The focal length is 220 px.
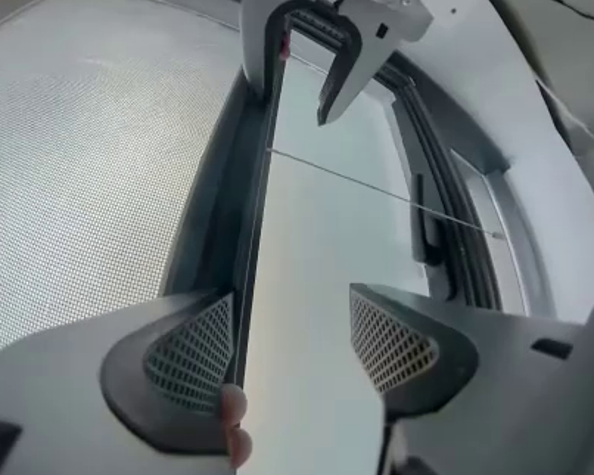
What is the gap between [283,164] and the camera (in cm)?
23.8

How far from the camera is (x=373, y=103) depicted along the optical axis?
41.8 cm

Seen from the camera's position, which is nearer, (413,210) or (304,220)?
(304,220)

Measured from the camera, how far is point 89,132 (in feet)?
0.456

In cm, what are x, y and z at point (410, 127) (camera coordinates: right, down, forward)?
(22.8, -20.7, 37.6)

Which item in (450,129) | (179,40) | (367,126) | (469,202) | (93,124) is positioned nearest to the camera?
(93,124)

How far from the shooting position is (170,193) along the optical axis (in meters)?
0.171

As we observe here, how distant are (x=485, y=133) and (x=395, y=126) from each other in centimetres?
47.7

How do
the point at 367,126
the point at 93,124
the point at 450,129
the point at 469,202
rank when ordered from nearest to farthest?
the point at 93,124
the point at 469,202
the point at 367,126
the point at 450,129

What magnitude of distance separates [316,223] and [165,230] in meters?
0.144

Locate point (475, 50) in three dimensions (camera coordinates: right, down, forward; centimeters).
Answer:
(45.3, -42.4, 33.6)

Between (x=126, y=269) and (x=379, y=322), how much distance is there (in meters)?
0.167

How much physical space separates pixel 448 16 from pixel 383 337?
2.000 ft

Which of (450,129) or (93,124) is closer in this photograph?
(93,124)

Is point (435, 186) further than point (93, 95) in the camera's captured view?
Yes

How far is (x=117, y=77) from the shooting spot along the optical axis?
6.23 inches

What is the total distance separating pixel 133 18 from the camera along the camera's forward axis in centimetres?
18.0

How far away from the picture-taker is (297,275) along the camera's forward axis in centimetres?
20.7

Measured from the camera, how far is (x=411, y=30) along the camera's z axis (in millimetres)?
89

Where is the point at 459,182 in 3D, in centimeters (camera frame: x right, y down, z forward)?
(26.0, -7.6, 30.5)

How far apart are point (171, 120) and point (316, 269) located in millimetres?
208

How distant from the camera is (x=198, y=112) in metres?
0.201

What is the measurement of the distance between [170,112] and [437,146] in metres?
0.415
